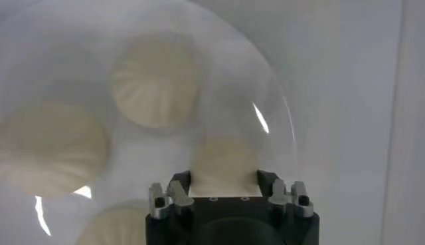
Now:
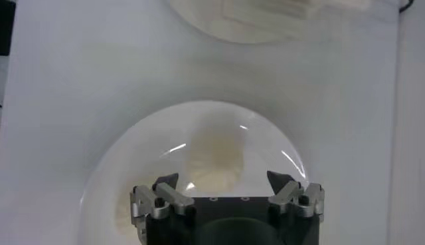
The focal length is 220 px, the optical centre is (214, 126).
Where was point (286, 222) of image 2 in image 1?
on the gripper
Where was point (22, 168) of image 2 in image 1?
out of view
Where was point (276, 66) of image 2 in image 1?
out of view
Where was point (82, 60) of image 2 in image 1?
out of view
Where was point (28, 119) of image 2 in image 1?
out of view
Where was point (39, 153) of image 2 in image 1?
out of view
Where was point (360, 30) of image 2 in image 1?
out of view
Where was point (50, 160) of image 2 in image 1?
out of view
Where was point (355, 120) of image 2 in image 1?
[350, 44]
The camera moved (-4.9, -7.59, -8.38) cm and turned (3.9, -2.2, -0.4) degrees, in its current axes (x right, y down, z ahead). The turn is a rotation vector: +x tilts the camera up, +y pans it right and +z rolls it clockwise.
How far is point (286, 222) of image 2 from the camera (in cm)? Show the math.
Same point in image 1: it moves with the camera, so can't triangulate
Depth by eye ≈ 14.2 cm
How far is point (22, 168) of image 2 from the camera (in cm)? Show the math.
Same point in image 1: out of view, so can't triangulate
Depth by eye ≈ 25.2 cm
